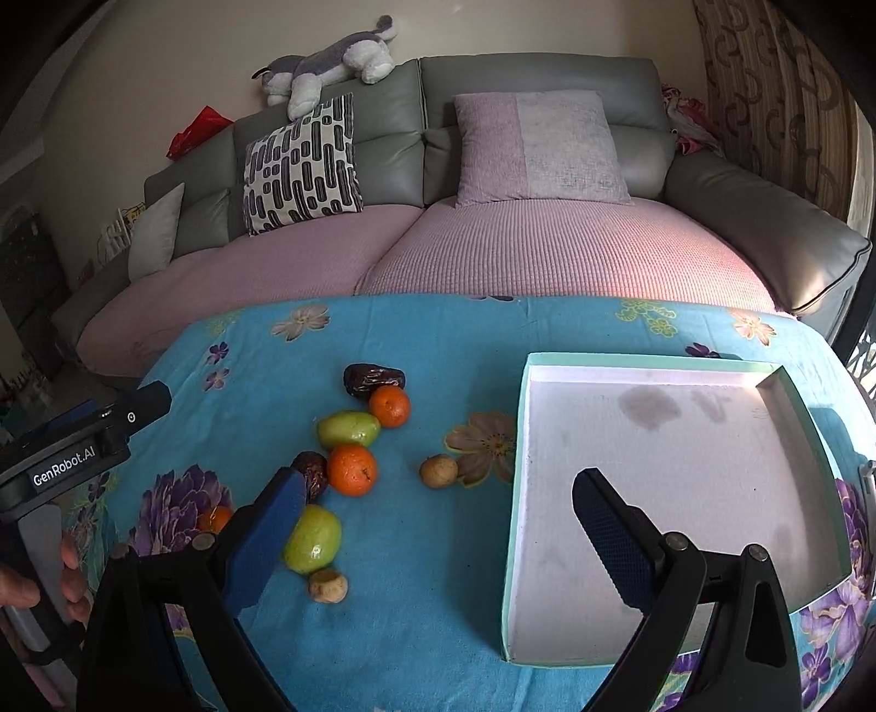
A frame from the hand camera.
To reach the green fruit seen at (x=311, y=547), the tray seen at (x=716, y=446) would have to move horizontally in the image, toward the left.
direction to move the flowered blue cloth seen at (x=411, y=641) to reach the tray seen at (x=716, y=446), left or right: right
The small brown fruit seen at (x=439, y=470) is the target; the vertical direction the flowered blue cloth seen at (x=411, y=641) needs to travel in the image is up.
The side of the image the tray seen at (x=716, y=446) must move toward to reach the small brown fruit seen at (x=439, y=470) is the left.
